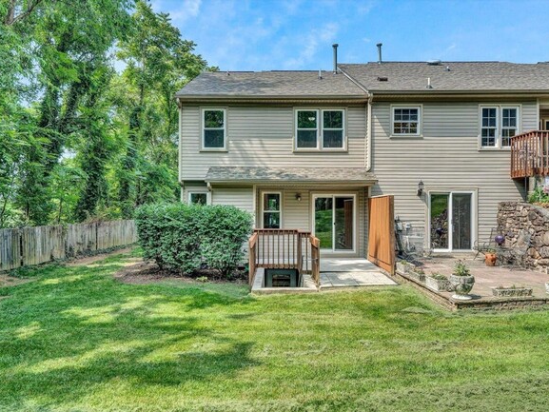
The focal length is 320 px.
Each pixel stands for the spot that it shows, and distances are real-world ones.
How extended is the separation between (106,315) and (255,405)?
375cm

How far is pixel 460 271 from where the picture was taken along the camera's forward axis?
5.60 m

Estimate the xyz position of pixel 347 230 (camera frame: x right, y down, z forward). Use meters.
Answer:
(2.55, 0.86, 10.96)

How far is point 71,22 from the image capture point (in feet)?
39.3

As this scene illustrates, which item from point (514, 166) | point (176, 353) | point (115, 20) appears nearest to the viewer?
point (176, 353)

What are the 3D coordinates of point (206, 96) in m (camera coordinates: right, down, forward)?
(-2.25, -3.66, 10.58)

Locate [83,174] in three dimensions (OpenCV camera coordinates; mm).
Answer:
(-8310, -1366, 13807)

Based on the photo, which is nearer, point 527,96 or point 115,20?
point 527,96

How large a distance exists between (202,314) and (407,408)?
363 cm

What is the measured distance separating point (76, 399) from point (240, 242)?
539 cm

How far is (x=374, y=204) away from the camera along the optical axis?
9477 mm

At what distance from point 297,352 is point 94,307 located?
4.09m

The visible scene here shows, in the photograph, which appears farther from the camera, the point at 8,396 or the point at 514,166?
the point at 514,166

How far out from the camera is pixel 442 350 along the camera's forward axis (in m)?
4.09

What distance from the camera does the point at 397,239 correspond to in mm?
10165

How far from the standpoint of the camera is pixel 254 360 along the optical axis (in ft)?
12.7

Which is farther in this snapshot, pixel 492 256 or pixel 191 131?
pixel 191 131

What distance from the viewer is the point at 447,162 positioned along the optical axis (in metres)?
10.5

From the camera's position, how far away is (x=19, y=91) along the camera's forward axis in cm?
1088

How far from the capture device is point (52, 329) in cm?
485

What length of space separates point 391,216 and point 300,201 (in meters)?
3.57

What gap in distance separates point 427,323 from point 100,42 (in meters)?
15.2

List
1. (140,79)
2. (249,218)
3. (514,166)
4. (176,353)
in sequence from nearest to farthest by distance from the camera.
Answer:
(176,353) < (249,218) < (514,166) < (140,79)
